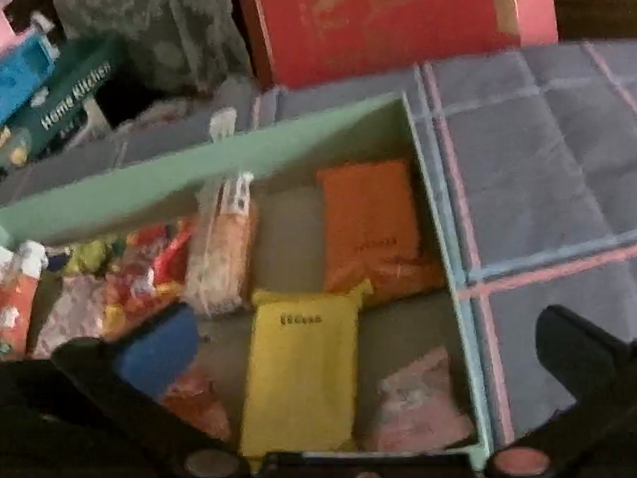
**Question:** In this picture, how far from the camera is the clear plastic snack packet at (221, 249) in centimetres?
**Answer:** Approximately 31.5 cm

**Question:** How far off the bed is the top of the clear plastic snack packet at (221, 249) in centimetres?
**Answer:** Approximately 3.4 cm

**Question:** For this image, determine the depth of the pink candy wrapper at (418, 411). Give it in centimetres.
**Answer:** Approximately 23.0 cm

